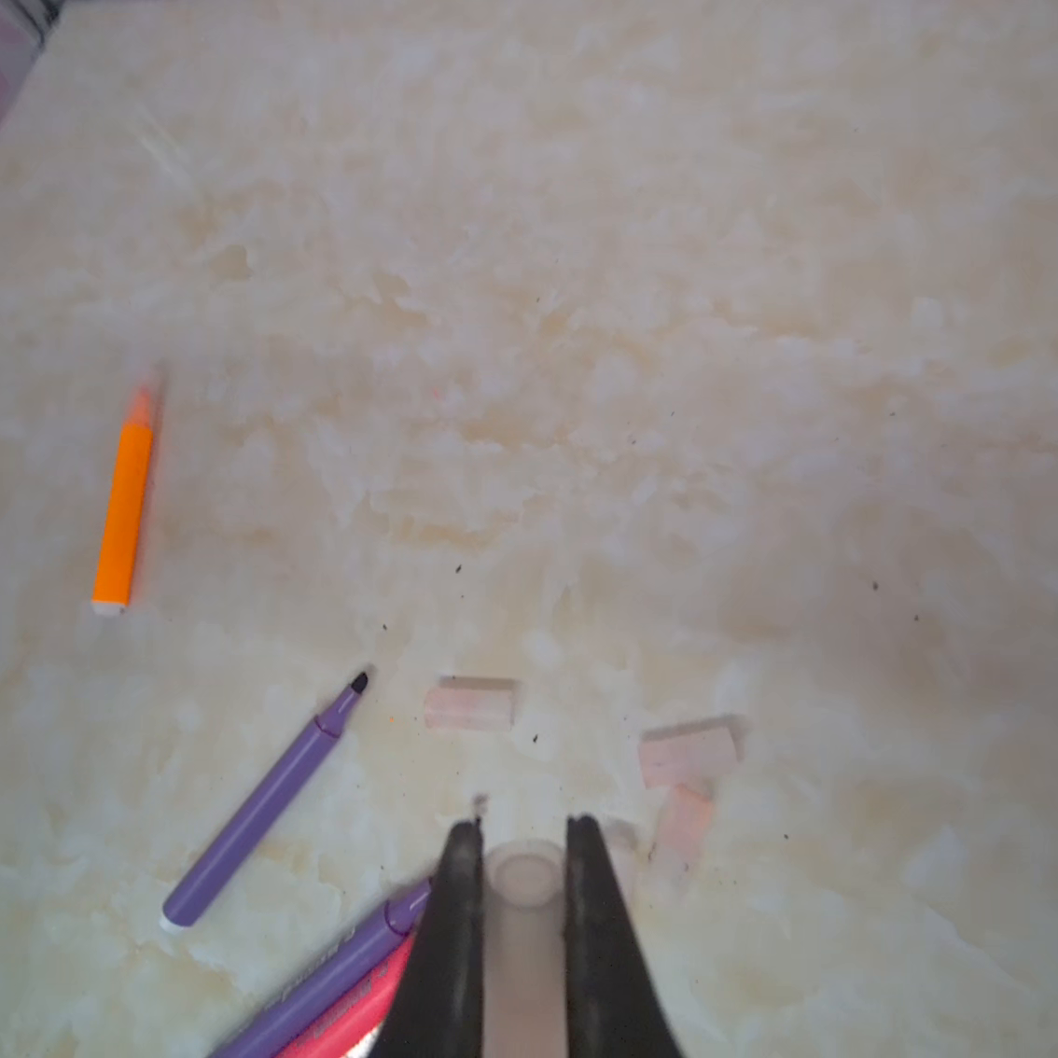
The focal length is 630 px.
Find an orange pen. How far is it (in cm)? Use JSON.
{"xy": [140, 422], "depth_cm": 34.9}
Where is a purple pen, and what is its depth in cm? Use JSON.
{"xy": [189, 897], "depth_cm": 25.9}
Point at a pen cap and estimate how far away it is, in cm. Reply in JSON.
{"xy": [525, 865], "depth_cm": 7.8}
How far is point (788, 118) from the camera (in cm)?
32.3
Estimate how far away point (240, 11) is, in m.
0.462
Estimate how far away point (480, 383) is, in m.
0.317
